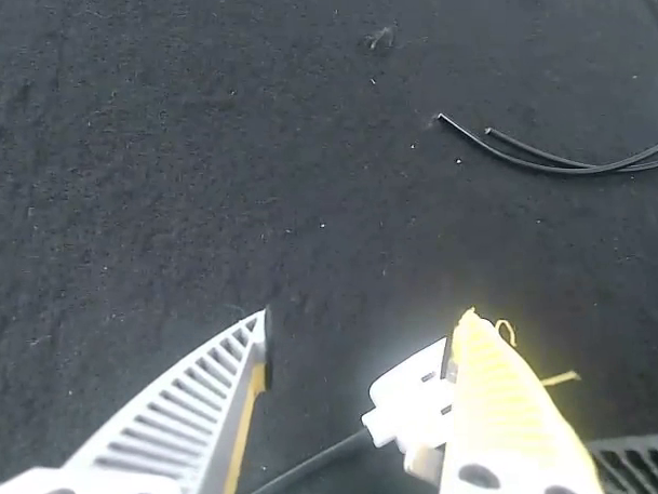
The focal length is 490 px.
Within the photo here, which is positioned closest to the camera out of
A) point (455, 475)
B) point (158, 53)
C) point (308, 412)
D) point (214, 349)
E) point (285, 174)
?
point (455, 475)

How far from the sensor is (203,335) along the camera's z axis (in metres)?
0.187

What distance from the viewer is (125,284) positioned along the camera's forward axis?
19.3 centimetres

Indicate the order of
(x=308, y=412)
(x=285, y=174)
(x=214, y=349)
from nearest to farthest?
(x=214, y=349), (x=308, y=412), (x=285, y=174)

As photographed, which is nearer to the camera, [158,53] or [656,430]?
[656,430]

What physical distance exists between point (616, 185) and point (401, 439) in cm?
15.9

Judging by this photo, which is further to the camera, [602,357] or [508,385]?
[602,357]

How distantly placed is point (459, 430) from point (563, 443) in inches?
0.62

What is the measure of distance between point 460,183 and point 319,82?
0.088 meters

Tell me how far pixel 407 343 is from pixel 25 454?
0.140 metres

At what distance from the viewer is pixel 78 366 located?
178mm

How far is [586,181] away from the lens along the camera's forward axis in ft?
0.766

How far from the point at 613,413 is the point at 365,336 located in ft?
0.313

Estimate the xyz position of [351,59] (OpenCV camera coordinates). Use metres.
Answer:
(0.012, -0.098, 0.259)

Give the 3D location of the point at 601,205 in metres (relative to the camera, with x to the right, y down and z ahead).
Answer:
(0.124, -0.019, 0.227)

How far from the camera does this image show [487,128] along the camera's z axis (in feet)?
0.800

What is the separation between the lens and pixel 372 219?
0.215 meters

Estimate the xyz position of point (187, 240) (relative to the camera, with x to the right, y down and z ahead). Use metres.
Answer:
(-0.059, -0.003, 0.204)

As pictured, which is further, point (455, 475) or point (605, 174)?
point (605, 174)

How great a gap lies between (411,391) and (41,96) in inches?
8.39

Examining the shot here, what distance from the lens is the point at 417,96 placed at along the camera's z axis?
25.0cm

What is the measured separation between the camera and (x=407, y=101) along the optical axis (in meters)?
0.249

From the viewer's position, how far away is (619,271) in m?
0.213
